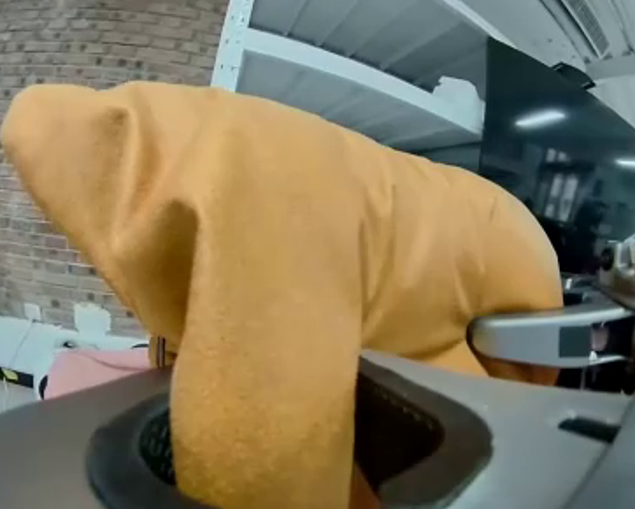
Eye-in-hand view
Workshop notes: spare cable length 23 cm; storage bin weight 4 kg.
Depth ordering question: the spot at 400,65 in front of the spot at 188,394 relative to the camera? No
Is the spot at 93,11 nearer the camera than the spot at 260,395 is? No
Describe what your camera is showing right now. A large piece of orange-yellow fabric fills most of the close-up view, with part of a gripper at the right, a brick wall and white metal shelving behind it, and a dark glossy screen on the right.
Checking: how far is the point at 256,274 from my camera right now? 8.4 cm.
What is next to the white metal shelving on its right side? A large dark, glossy screen is next to the shelving on its right.
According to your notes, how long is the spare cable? The spare cable is 23 cm long.
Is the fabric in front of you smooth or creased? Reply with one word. Creased
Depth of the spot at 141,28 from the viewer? Its depth is about 75.8 cm.
